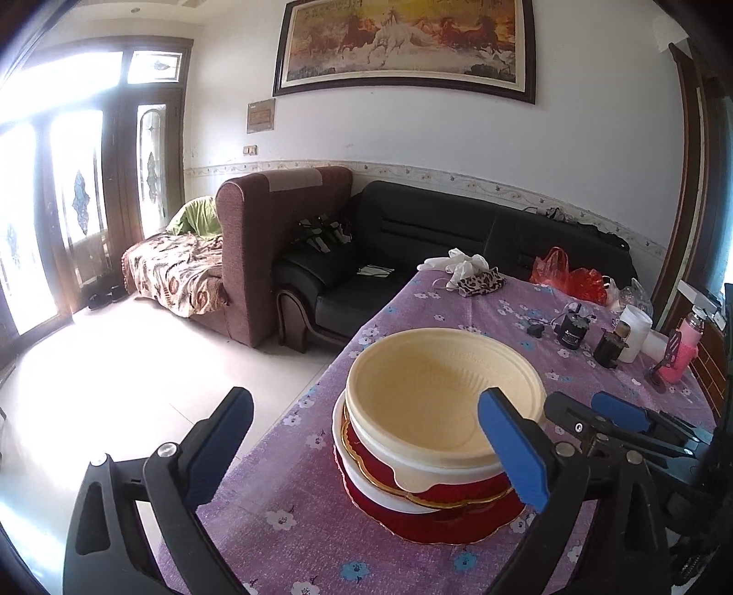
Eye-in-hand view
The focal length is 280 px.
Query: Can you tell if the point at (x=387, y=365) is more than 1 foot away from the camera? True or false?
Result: False
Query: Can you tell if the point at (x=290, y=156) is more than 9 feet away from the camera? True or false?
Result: False
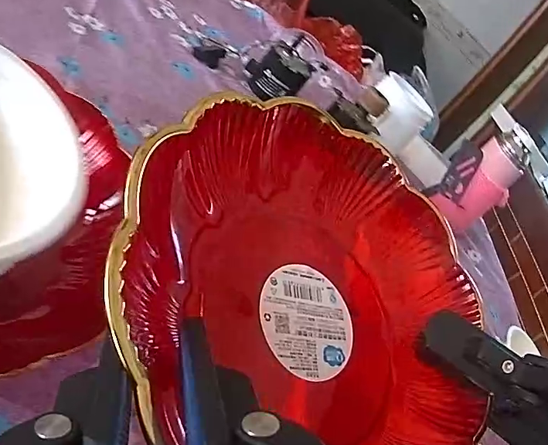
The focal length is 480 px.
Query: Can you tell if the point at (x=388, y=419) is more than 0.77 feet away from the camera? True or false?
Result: False
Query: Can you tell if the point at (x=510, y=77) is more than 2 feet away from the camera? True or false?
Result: True
